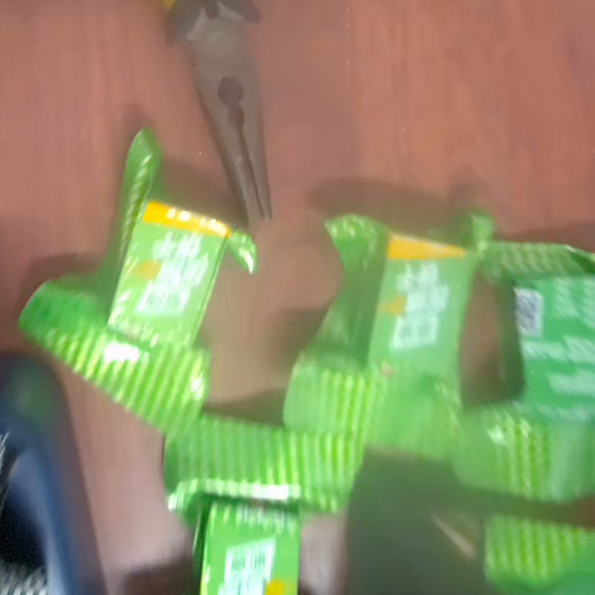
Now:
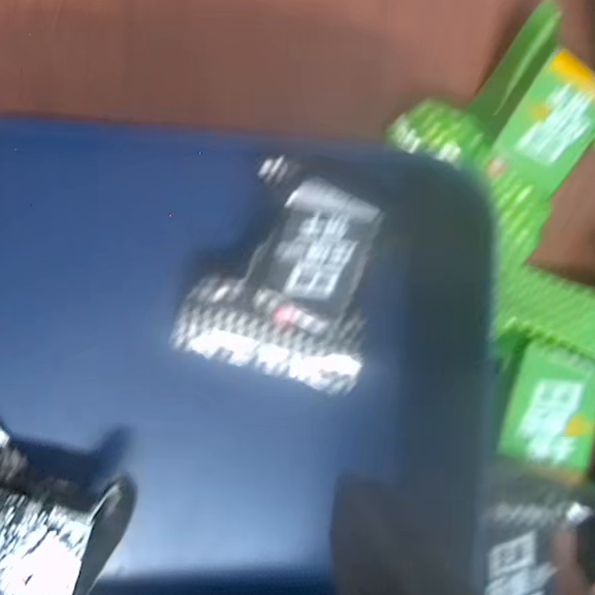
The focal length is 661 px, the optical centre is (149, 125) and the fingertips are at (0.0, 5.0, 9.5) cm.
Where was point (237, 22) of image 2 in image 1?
out of view
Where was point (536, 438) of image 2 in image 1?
out of view
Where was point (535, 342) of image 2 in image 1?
[217, 504]
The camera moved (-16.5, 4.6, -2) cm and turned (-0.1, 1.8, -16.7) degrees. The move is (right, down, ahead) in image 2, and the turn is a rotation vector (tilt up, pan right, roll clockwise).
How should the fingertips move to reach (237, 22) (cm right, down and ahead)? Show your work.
In image 1: out of view, so can't triangulate
Depth ≈ 25.4 cm
Right of the camera ≈ 3.4 cm
Down from the camera ≈ -3.7 cm
From the fingertips = (right, down, depth) − fingertips = (3.4, -3.7, 25.4) − (0.0, 5.0, 9.5) = (3.4, -8.7, 15.9) cm
Between the fingers? no
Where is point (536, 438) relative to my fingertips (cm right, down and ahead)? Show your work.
In image 1: out of view, so can't triangulate
Depth ≈ 24.1 cm
Right of the camera ≈ 14.2 cm
Down from the camera ≈ 10.7 cm
From the fingertips = (right, down, depth) − fingertips = (14.2, 10.7, 24.1) − (0.0, 5.0, 9.5) = (14.2, 5.7, 14.6) cm
Between the fingers? no
